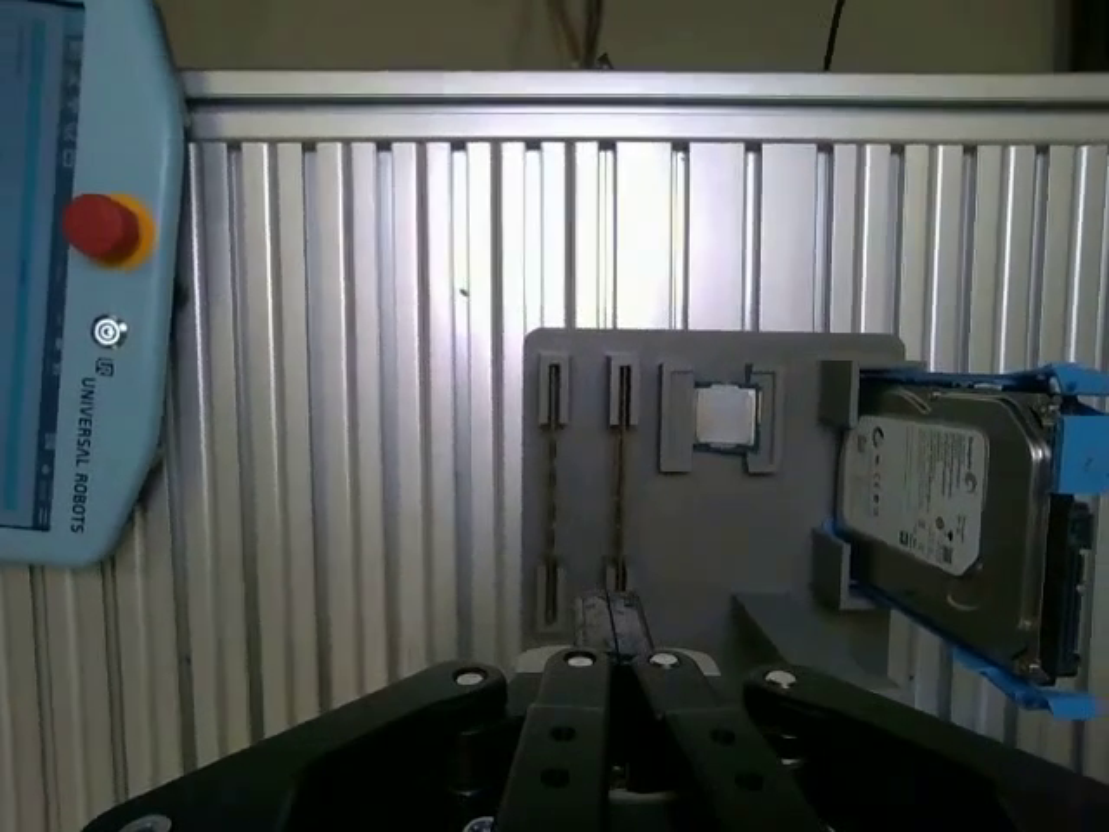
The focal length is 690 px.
Looking through the camera, the grey holder is about 14.8 inches away.
The small square chip is roughly 1.3 inches across.
The z-distance from the camera to the teach pendant is 13.2 inches.
Relative to the camera, the small square chip sits at a depth of 14.2 inches.
